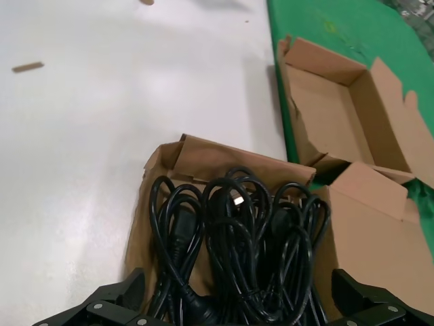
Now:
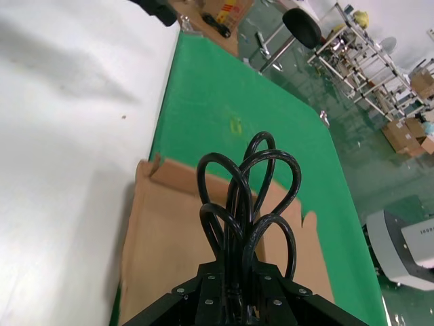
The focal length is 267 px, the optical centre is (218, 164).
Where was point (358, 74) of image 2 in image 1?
out of view
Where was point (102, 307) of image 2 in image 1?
[278, 138]
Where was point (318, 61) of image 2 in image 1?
out of view
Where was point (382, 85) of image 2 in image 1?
out of view
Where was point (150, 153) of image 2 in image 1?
[273, 46]
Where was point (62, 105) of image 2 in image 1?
[206, 14]
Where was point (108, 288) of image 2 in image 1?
[278, 128]
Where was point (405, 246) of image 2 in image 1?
out of view
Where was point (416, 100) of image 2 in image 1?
out of view
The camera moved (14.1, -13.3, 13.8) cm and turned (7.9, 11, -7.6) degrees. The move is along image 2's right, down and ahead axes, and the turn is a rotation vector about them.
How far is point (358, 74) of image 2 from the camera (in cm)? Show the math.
In image 1: out of view, so can't triangulate
Depth by eye: about 457.2 cm
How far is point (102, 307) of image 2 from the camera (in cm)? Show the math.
In image 1: (278, 138)
Lens distortion: small
Without the rotation = (278, 138) rotated by (-7.9, -11, 7.6) degrees = (226, 180)
Disparity in y = 180 - 307 = -127 px
Pixels from centre = 180 - 164 = 16 px
Depth = (focal length * move down - pixels from centre * move ahead) / disparity = (267 * (-13.3) - 16 * 13.8) / (-127) = (-3551.1 - 220.8) / (-127) = -3771.9 / (-127) = 29.7 cm
